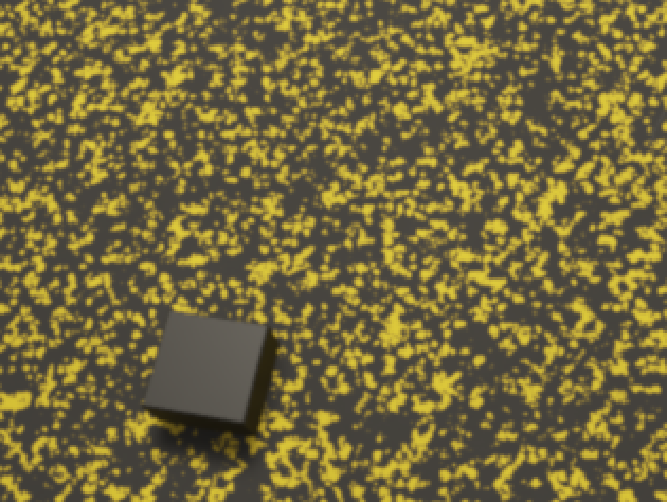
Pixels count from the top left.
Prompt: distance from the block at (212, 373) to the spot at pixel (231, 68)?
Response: They're about 117 millimeters apart.

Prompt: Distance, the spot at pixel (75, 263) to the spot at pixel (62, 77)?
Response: My estimate is 72 millimeters.

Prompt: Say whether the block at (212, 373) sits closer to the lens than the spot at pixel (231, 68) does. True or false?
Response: True.

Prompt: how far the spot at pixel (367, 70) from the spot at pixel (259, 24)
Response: About 44 millimeters, straight-line.

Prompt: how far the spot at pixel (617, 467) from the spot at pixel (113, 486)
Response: ~148 millimeters

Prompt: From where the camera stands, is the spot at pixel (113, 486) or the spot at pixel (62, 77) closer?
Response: It looks like the spot at pixel (113, 486) is nearer.

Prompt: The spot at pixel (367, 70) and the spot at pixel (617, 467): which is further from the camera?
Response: The spot at pixel (367, 70) is further.

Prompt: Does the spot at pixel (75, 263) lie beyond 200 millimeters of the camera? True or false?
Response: True.

